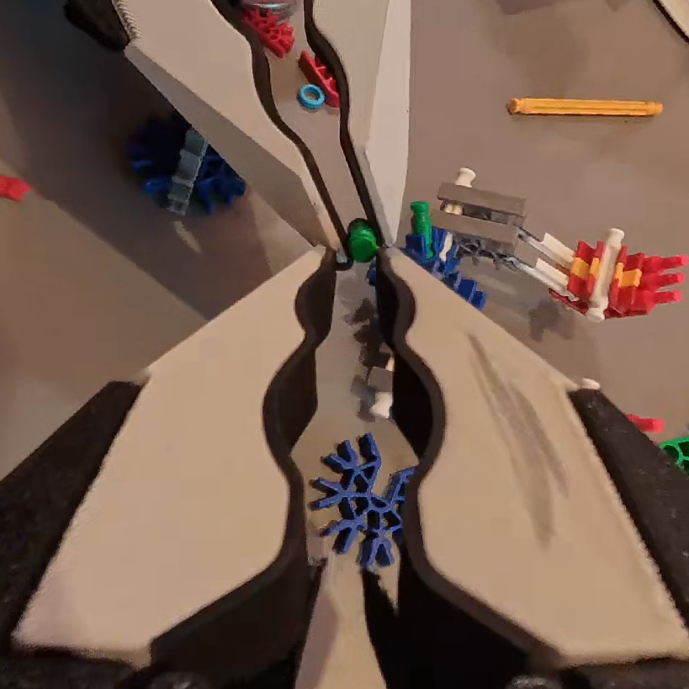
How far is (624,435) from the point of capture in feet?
0.286

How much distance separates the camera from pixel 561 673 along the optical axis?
0.063 metres

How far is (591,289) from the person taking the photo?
222 millimetres

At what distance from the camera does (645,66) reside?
33.4 cm

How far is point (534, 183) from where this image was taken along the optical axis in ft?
0.907
